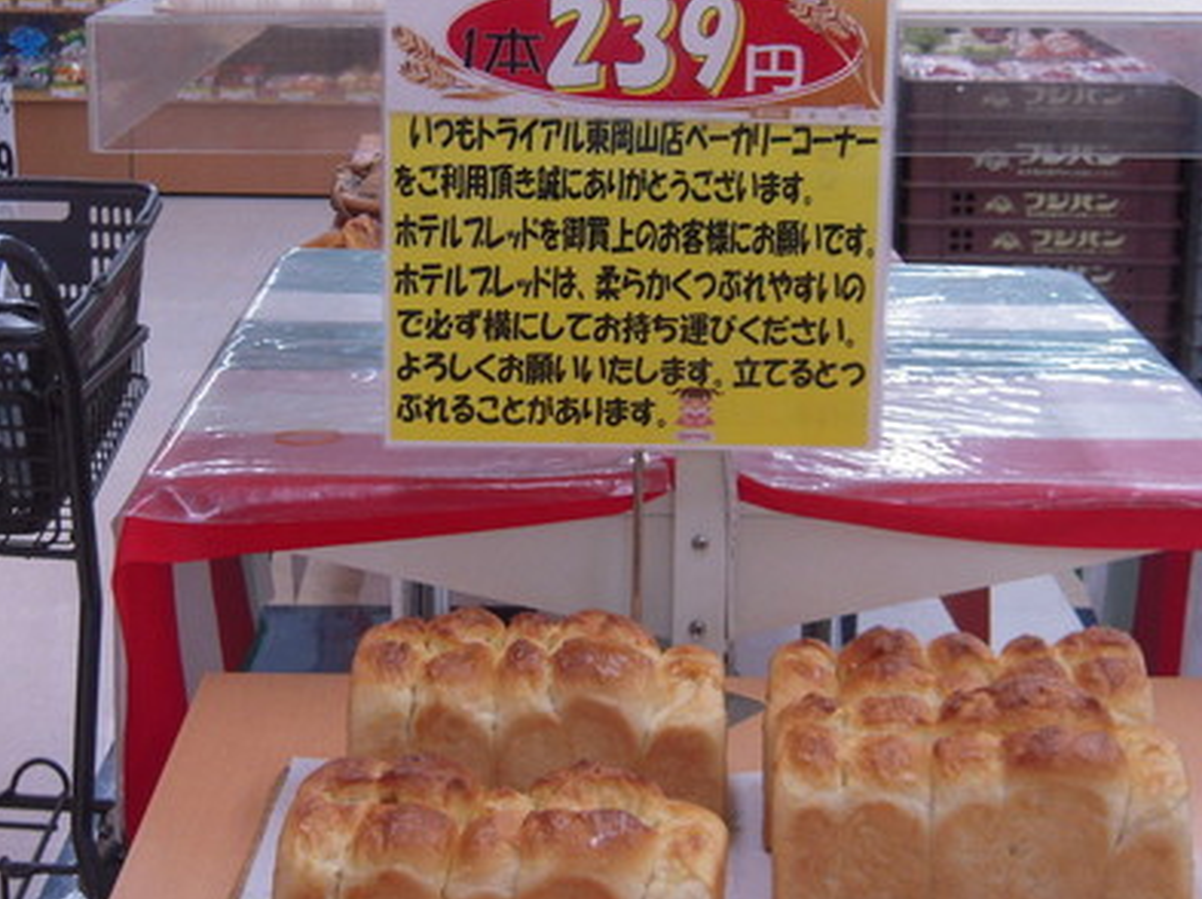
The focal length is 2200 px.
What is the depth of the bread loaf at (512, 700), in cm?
180.6
